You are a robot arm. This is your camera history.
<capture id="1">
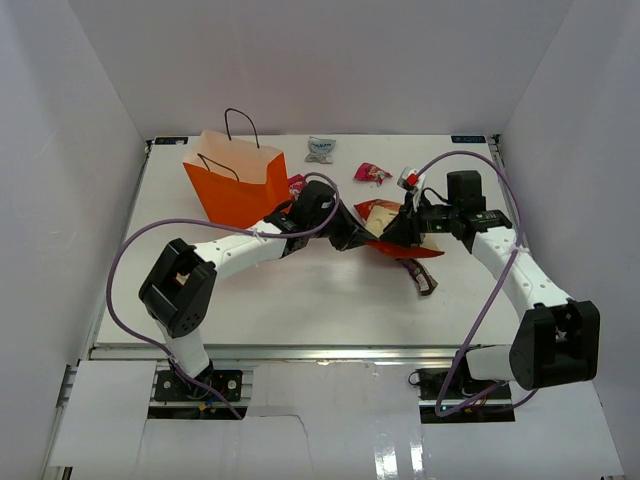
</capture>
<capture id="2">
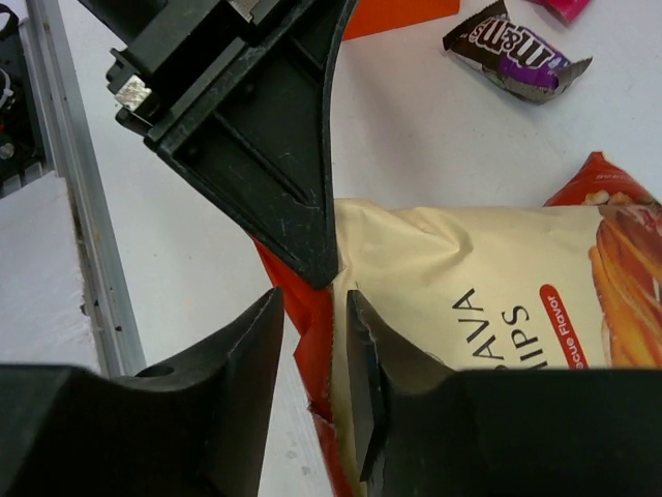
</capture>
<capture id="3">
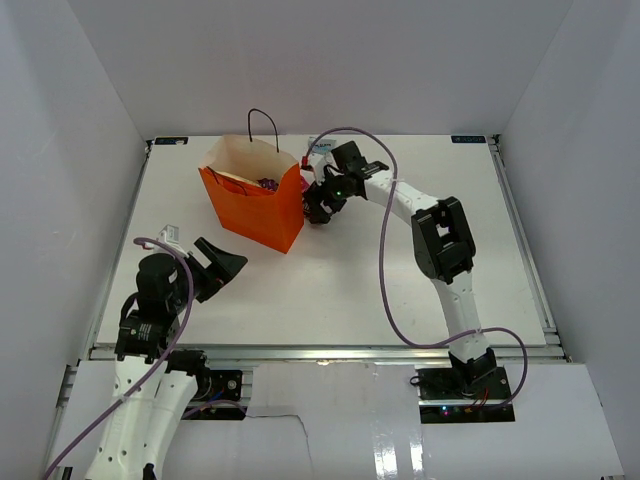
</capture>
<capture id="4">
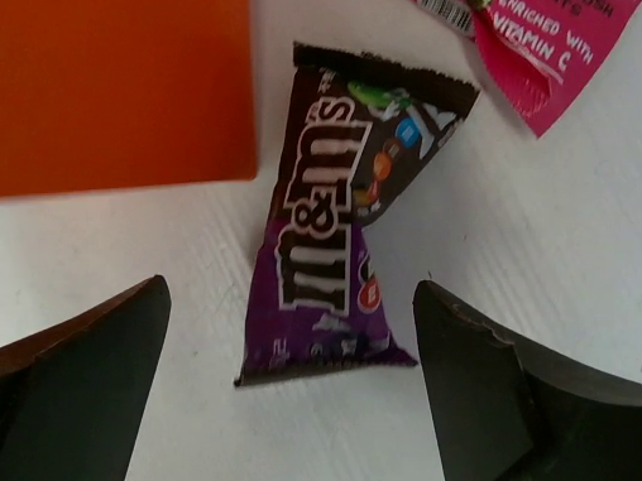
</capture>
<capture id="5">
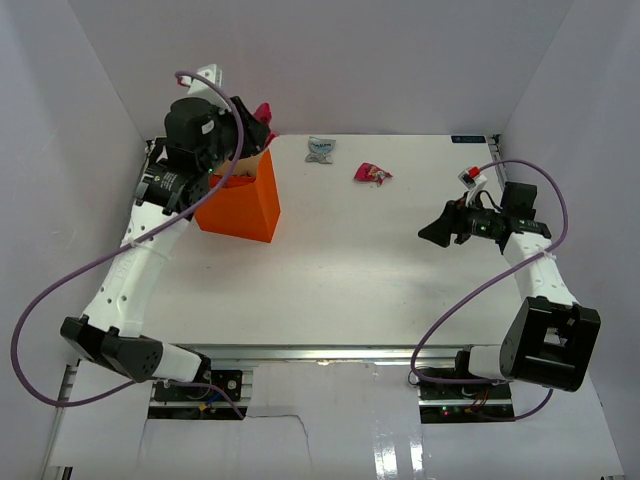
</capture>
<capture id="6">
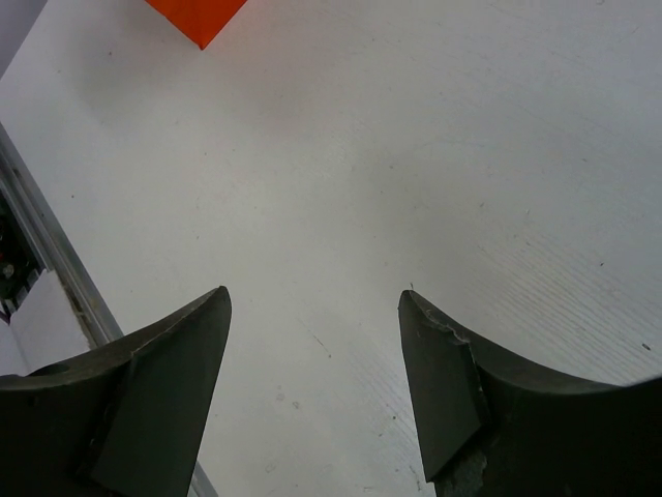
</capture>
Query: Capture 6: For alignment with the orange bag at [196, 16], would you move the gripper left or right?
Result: left
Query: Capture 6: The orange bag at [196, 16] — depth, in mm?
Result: 427
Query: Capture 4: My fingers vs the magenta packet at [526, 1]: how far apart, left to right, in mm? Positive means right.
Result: +71
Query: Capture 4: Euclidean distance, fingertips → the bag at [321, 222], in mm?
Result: 23
